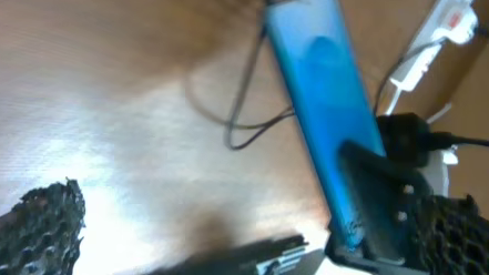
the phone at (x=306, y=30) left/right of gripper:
right
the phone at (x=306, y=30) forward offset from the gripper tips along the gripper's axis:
14.0 centimeters
